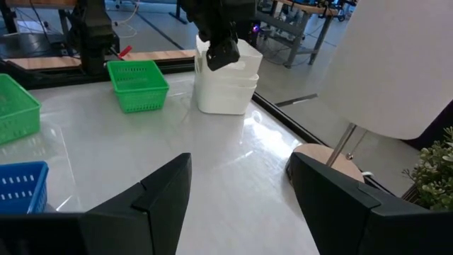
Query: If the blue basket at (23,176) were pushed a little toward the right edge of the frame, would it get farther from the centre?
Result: no
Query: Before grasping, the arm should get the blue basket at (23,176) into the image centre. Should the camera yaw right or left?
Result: left
